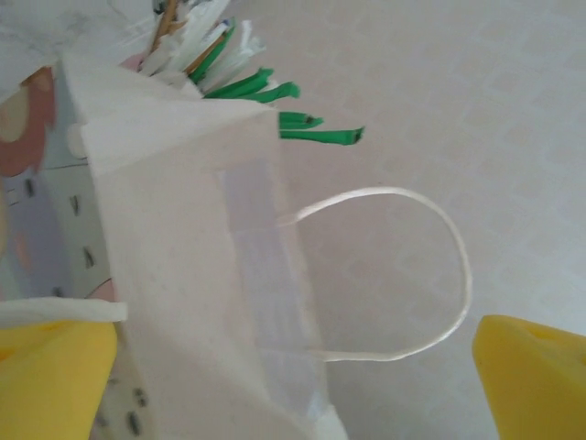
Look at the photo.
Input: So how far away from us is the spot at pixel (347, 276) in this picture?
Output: 51.2 cm
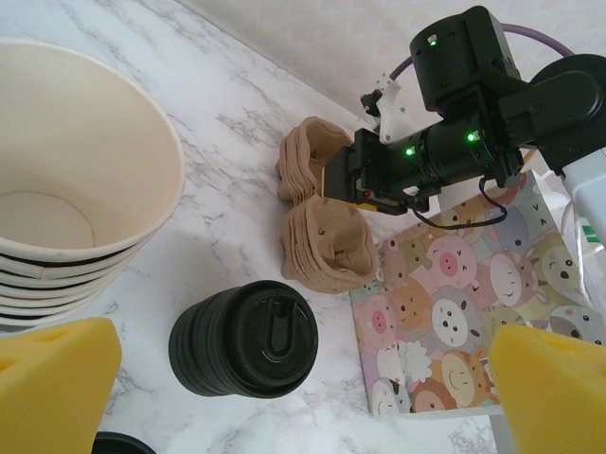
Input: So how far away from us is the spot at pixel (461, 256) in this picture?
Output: 39.3 cm
